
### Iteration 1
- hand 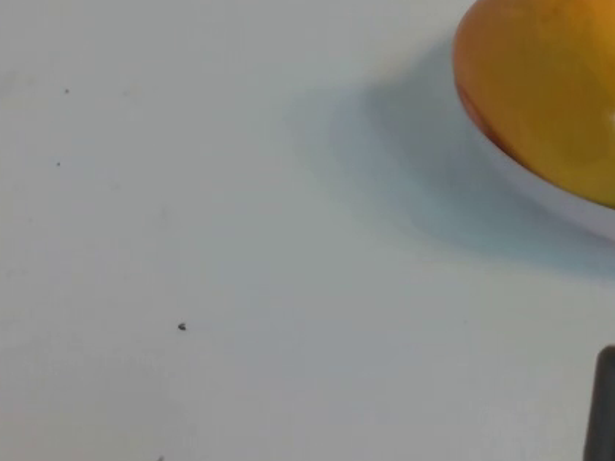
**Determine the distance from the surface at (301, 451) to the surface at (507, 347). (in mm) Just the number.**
73

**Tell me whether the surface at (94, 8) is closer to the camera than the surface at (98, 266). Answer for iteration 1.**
no


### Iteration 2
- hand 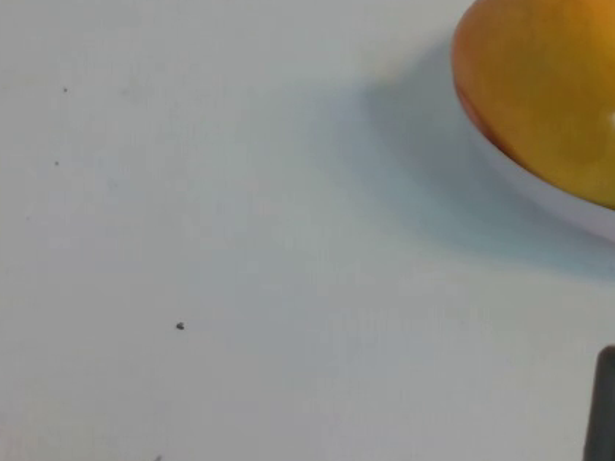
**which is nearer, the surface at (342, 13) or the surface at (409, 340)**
surface at (409, 340)

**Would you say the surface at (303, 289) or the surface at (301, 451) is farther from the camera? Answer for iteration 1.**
surface at (303, 289)

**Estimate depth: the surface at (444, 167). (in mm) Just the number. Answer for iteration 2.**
339

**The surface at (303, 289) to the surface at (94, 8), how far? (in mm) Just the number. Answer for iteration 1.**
219

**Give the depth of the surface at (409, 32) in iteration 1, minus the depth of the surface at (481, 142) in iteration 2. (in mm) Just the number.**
100

